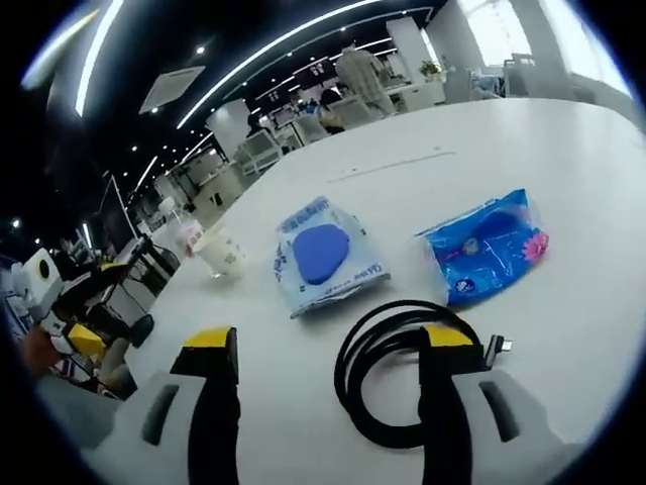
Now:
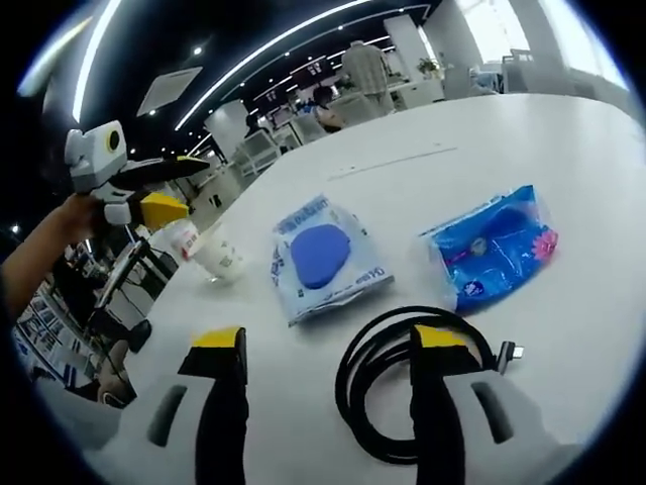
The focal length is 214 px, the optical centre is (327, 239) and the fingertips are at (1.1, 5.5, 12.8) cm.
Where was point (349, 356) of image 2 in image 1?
[347, 346]
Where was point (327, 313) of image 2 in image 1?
[327, 307]
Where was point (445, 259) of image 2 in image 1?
[438, 257]
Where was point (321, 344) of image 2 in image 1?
[321, 334]
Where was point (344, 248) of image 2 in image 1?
[344, 246]
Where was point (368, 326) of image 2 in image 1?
[365, 318]
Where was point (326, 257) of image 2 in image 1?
[326, 254]
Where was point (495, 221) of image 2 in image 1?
[486, 223]
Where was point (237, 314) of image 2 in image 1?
[240, 309]
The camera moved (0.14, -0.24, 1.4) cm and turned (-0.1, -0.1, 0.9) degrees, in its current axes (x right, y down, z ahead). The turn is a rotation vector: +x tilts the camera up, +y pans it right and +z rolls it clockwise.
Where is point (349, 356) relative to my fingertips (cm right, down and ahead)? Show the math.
Same point in image 1: (347, 346)
Lens distortion: too large to triangulate
Estimated depth: about 14.7 cm
Right of the camera: about 1.7 cm
Down from the camera: about 9.1 cm
Offset = (right, down, depth) - fingertips = (1.7, 9.1, 14.7) - (1.1, 5.5, 12.8) = (0.6, 3.6, 1.9) cm
Would the fingertips close on that exact spot? no
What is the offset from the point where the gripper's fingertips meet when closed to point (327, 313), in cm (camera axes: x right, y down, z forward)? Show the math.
Same point in image 1: (327, 307)
Lens distortion: small
Corrected for the turn = (327, 307) rotated by (0.1, 0.1, -0.9) degrees = (328, 307)
Disparity in y = 307 - 313 = -6 px, too small to triangulate
Estimated depth: about 20.0 cm
Right of the camera: about 0.0 cm
Down from the camera: about 7.3 cm
Offset = (right, down, depth) - fingertips = (0.0, 7.3, 20.0) - (1.1, 5.5, 12.8) = (-1.1, 1.8, 7.2) cm
Would the fingertips close on that exact spot? no
